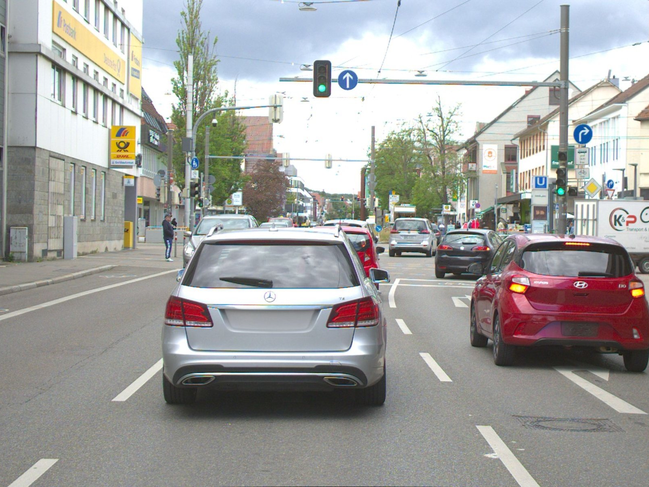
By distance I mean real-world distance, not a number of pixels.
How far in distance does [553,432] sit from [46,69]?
34116mm

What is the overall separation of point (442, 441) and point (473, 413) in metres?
1.74

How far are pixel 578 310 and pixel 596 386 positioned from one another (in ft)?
3.46

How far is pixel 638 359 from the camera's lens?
1506cm

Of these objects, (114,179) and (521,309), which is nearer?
(521,309)

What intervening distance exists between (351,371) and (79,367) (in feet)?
17.5

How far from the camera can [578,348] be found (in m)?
14.5

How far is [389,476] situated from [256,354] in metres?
2.02

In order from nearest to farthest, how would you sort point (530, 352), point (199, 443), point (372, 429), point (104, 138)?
point (199, 443) < point (372, 429) < point (530, 352) < point (104, 138)

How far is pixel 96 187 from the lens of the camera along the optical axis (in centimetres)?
5174

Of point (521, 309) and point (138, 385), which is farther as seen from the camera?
point (521, 309)

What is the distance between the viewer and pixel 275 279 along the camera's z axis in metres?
10.3

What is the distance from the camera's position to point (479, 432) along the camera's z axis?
10446 mm

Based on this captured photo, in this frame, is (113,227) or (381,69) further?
(113,227)

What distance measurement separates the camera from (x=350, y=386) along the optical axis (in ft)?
33.4

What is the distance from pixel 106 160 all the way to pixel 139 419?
1699 inches

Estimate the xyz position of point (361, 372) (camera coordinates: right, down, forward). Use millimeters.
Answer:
(270, 939, 10209)

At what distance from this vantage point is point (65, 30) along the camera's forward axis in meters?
44.7

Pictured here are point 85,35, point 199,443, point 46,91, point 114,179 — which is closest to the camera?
point 199,443

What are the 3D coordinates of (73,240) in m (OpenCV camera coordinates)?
(-8.48, -0.12, 47.00)

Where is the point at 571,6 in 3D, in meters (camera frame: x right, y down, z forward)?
(7.02, -6.70, 39.48)

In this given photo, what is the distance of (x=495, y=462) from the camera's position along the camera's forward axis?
29.6ft

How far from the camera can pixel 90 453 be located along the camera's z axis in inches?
365
